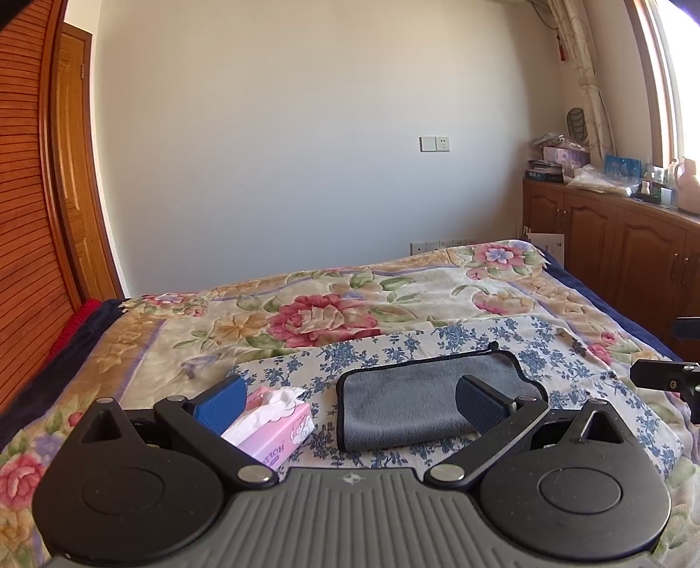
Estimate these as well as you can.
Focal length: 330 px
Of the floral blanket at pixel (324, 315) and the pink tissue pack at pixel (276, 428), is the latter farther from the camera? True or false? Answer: False
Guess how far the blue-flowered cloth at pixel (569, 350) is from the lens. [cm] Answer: ~51.2cm
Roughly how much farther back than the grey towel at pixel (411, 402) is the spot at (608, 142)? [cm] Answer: ~73.3cm
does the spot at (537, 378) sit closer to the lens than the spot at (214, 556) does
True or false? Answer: False
